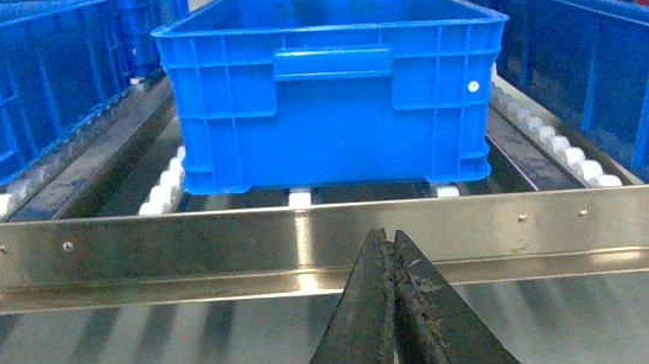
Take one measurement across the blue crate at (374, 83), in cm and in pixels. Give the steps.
Physical span: about 29.2 cm
Endpoints: (174, 94), (491, 77)
Span in pixels = sqrt((491 - 174)^2 + (94 - 77)^2) = 317 px
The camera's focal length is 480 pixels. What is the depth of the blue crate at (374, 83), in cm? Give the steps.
Depth = focal length * physical span / span in pixels = 480 * 29.2 / 317 = 44.2 cm
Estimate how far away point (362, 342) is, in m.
0.068
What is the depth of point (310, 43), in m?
0.418
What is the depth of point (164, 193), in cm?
51.1
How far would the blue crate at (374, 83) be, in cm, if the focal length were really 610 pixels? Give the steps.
Depth = focal length * physical span / span in pixels = 610 * 29.2 / 317 = 56.2 cm
